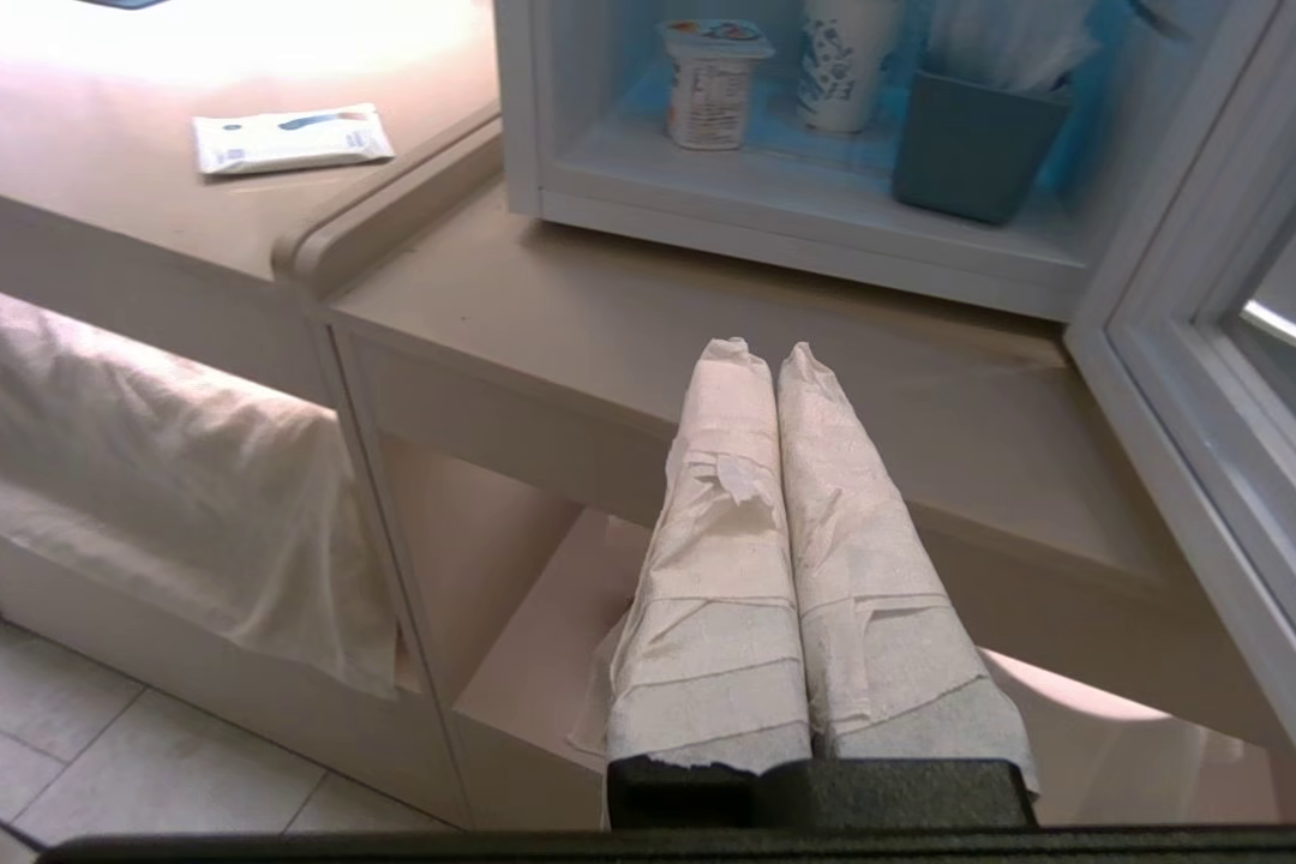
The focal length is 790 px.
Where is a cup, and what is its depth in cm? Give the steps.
Location: (831, 61)
Endpoints: (802, 61), (887, 68)
Apparent size = sqrt((887 - 802)**2 + (68 - 61)**2) = 85 px
True size ~ 5.5 cm
Depth = focal length * true size / apparent size = 790 * 5.5 / 85 = 51.1 cm
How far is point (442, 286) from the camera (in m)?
0.457
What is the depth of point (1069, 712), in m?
0.579
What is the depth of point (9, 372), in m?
0.891
